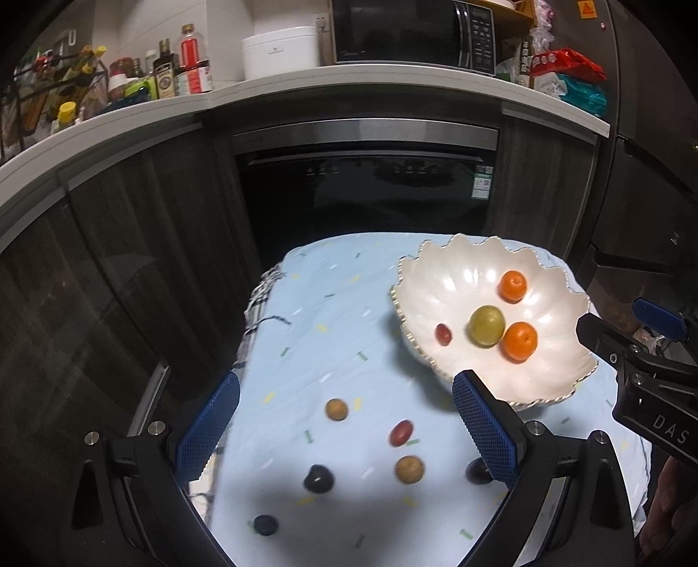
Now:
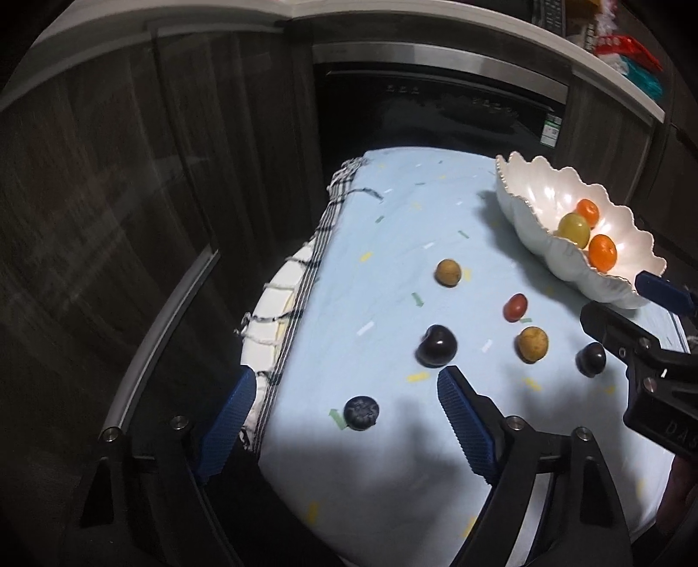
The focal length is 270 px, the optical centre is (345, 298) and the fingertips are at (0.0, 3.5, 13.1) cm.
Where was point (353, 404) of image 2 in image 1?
[259, 520]
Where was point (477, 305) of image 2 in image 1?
[363, 435]
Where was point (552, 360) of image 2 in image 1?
[430, 479]
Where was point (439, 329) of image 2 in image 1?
[318, 468]
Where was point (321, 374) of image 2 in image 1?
[238, 498]
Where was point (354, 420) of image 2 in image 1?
[259, 530]
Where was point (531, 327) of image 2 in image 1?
[407, 457]
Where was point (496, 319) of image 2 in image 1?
[380, 446]
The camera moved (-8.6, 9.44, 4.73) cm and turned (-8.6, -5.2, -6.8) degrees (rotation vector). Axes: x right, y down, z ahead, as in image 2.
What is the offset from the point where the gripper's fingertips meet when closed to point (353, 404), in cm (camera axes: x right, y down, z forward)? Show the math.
In image 1: (259, 520)
Lens distortion: too large to triangulate
Depth ≈ 15.2 cm
Right of the camera ≈ 0.5 cm
Down from the camera ≈ 6.4 cm
Offset = (right, down, depth) - fingertips = (0.5, 6.4, 15.2) - (0.0, 3.5, 13.1) = (0.5, 2.9, 2.1) cm
If I closed now, would that point be between the fingertips? no
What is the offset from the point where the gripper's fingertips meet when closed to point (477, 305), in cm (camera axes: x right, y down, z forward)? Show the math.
In image 1: (363, 435)
Lens distortion: too large to triangulate
Depth ≈ 20.9 cm
Right of the camera ≈ 11.2 cm
Down from the camera ≈ 0.6 cm
Offset = (right, down, depth) - fingertips = (11.2, 0.6, 20.9) - (0.0, 3.5, 13.1) = (11.2, -2.9, 7.8) cm
If I closed now, would that point be between the fingertips? no
